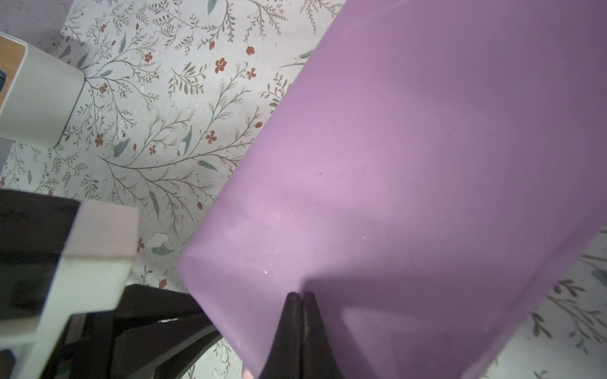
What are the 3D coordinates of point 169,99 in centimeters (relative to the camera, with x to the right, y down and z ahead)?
(-16.1, -9.7, 25.8)

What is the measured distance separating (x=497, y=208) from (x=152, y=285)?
287mm

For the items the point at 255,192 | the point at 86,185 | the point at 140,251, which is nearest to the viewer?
the point at 255,192

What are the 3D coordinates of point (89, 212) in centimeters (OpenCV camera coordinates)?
(-8.3, 1.0, 8.3)

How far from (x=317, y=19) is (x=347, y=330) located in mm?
238

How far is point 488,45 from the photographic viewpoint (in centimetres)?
8.7

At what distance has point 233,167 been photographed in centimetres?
21.2

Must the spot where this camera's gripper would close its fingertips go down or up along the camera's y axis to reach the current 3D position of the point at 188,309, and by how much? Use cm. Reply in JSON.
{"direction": "down", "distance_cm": 2.7}

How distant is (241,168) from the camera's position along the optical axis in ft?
0.381

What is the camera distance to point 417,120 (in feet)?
0.296

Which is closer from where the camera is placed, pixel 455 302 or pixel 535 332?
pixel 455 302

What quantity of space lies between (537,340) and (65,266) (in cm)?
22.8

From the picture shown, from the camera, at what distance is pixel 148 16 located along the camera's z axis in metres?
0.300

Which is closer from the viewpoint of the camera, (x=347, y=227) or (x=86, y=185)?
(x=347, y=227)

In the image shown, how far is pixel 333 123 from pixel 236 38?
0.677 ft

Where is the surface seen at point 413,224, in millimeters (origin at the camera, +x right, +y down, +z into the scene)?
(45, 15, 85)

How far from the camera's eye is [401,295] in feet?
0.272

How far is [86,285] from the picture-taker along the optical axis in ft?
0.240

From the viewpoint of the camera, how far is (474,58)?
0.087 meters

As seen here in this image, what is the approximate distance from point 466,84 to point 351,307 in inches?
3.87

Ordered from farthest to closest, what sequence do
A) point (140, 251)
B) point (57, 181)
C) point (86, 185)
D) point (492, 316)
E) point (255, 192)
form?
point (57, 181), point (86, 185), point (140, 251), point (255, 192), point (492, 316)

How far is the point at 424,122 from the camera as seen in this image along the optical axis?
89 mm

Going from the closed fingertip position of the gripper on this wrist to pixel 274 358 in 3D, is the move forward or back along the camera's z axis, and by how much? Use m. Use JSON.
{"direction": "back", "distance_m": 0.034}

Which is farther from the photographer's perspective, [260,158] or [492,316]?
[260,158]

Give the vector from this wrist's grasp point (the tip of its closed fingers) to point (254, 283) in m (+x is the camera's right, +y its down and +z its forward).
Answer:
(-0.022, -0.005, 0.009)

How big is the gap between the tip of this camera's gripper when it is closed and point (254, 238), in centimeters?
3.6

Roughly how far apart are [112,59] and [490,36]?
0.438m
